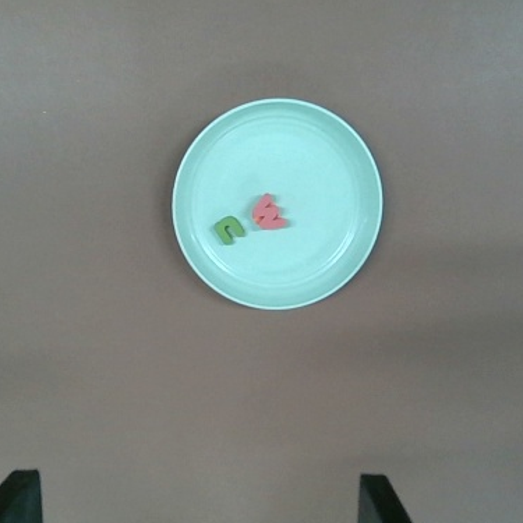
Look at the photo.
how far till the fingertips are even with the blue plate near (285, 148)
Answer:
~14.5 inches
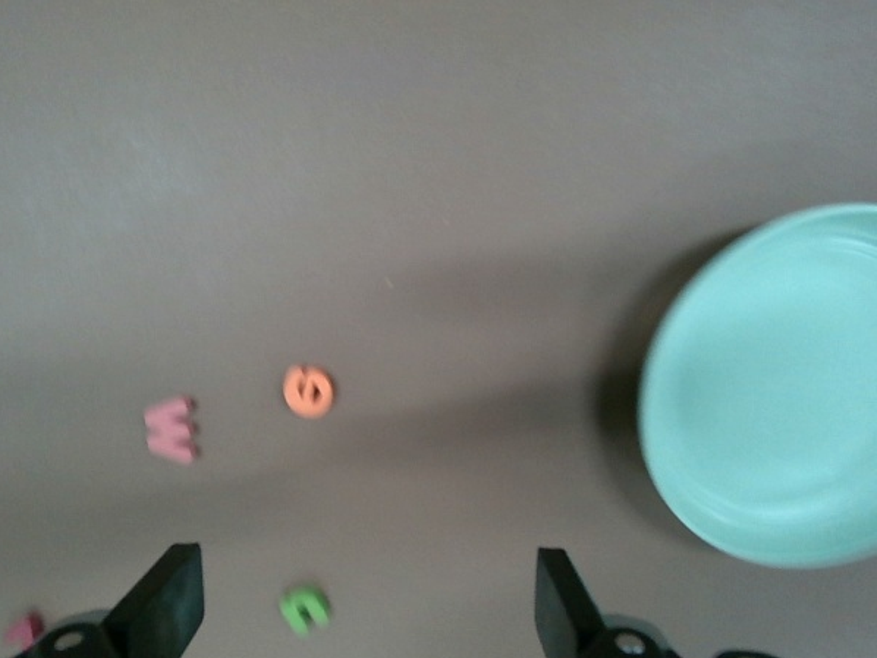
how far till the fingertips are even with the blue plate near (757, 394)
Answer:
~6.1 inches
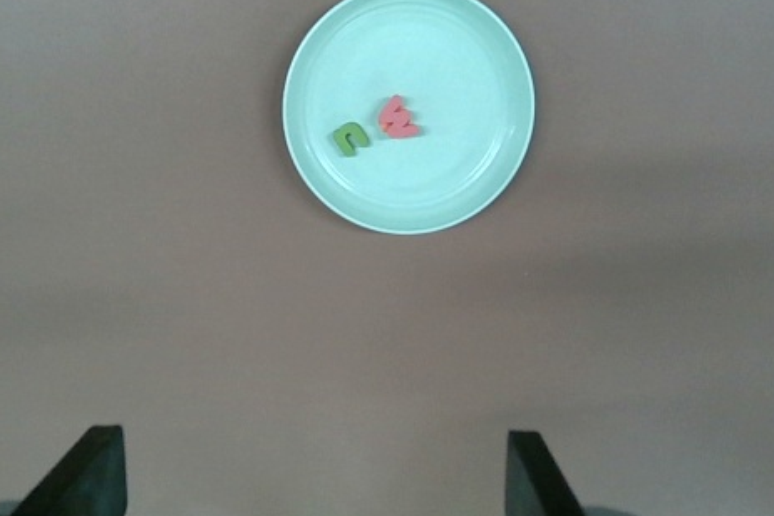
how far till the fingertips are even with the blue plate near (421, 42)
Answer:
~14.5 inches
